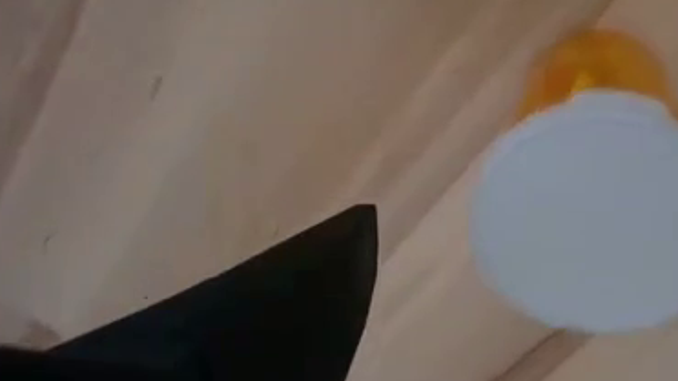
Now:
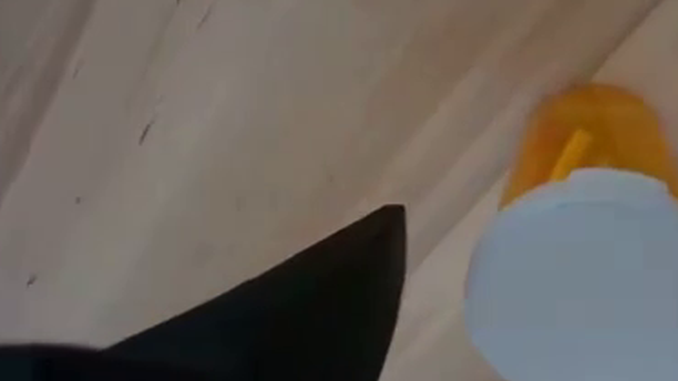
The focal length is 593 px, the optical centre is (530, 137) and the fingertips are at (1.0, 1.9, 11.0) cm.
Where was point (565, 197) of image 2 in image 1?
[570, 116]
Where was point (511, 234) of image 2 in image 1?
[517, 153]
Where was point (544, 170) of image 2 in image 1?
[548, 103]
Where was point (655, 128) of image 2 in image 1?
[656, 73]
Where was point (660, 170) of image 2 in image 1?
[662, 97]
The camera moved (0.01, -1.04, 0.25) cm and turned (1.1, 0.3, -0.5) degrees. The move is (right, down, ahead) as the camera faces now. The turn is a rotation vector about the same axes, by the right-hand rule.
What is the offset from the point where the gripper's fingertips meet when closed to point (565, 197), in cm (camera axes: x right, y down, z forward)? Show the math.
In image 1: (570, 116)
Lens distortion: small
Without the rotation = (570, 116) rotated by (-1.1, -0.3, 0.5) degrees = (567, 128)
Parallax in y = 128 - 197 = -69 px
Pixels from centre = 128 - 137 = -9 px
Depth = (focal length × move down - pixels from centre × move ahead) / parallax = (593 × (-1.04) - (-9) × 0.25) / (-69) = (-616.72 - (-2.25)) / (-69) = -614.47 / (-69) = 8.9 cm
Right of the camera = (x - centre x) × depth / focal length = (565 - 530) × 8.9 / 593 = 0.5 cm
Down from the camera = (y - centre y) × depth / focal length = (197 - 137) × 8.9 / 593 = 0.9 cm
Offset = (right, down, depth) - fingertips = (0.5, 0.9, 8.9) - (1.0, 1.9, 11.0) = (-0.5, -1.0, -2.1) cm
Would closing now pinch that exact spot? maybe
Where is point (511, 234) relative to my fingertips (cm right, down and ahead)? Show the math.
In image 1: (517, 153)
Lens distortion: small
Without the rotation = (517, 153) rotated by (-1.1, -0.3, 0.5) degrees = (514, 164)
Parallax in y = 164 - 234 = -70 px
Pixels from centre = 164 - 137 = 27 px
Depth = (focal length × move down - pixels from centre × move ahead) / parallax = (593 × (-1.04) - 27 × 0.25) / (-70) = (-616.72 - 6.75) / (-70) = -623.47 / (-70) = 8.9 cm
Right of the camera = (x - centre x) × depth / focal length = (511 - 530) × 8.9 / 593 = -0.3 cm
Down from the camera = (y - centre y) × depth / focal length = (234 - 137) × 8.9 / 593 = 1.5 cm
Offset = (right, down, depth) - fingertips = (-0.3, 1.5, 8.9) - (1.0, 1.9, 11.0) = (-1.3, -0.4, -2.1) cm
Would closing now pinch that exact spot? maybe
